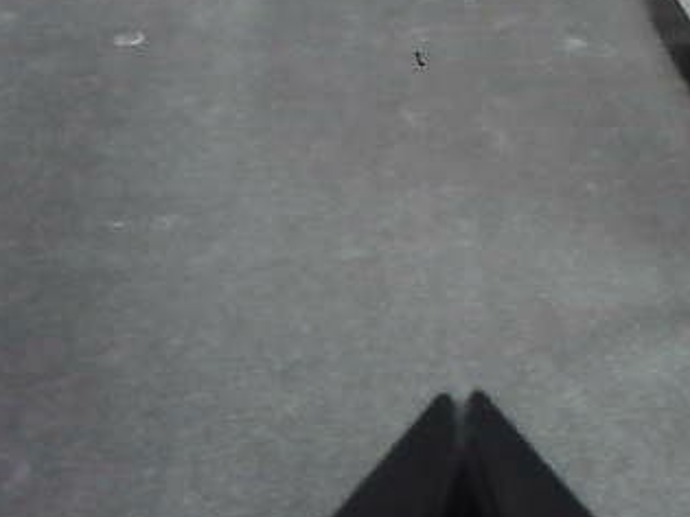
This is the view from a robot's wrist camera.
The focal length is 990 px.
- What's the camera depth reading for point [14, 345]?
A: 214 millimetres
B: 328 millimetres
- B
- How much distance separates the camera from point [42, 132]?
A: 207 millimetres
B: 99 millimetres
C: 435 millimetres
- C
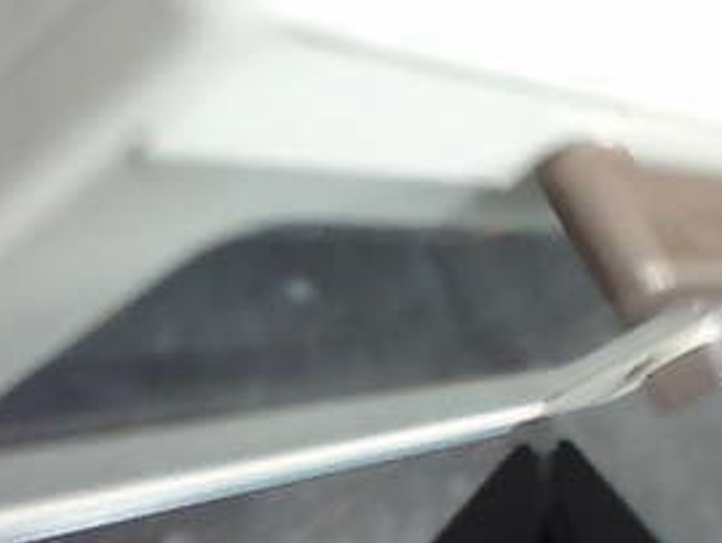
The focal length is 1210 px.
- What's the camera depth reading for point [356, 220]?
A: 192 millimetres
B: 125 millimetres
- A
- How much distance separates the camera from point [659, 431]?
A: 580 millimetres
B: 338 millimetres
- A
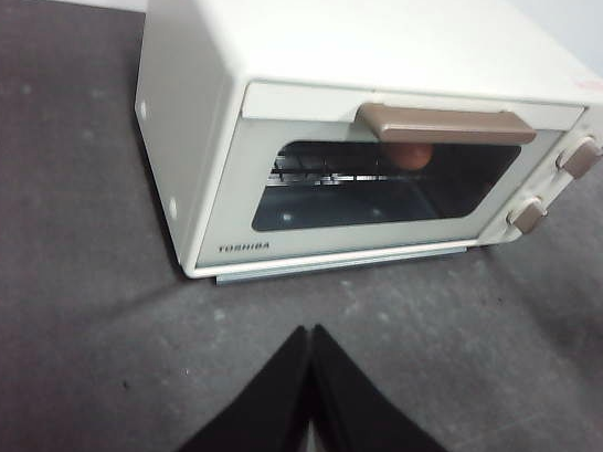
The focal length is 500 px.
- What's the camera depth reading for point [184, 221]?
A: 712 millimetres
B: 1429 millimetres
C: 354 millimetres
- C
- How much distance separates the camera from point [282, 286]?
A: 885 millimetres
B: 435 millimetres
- B
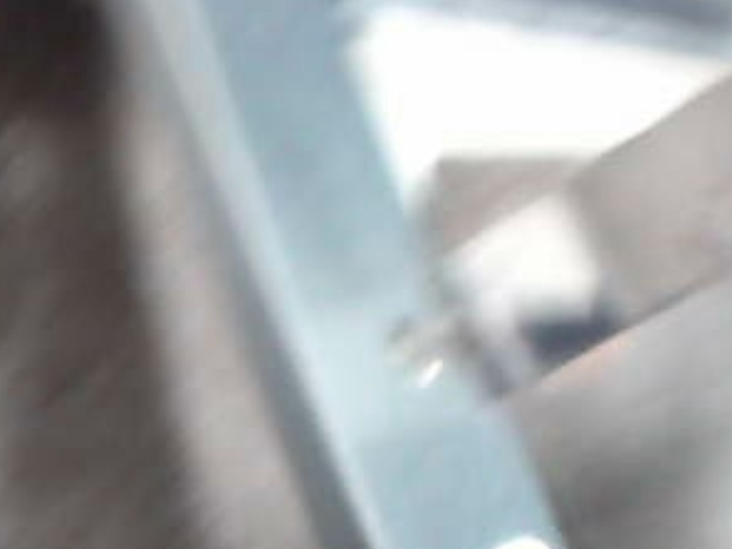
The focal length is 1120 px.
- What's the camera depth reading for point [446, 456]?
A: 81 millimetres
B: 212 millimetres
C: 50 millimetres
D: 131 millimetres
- D
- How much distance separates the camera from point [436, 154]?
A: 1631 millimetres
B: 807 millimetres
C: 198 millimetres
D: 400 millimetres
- C
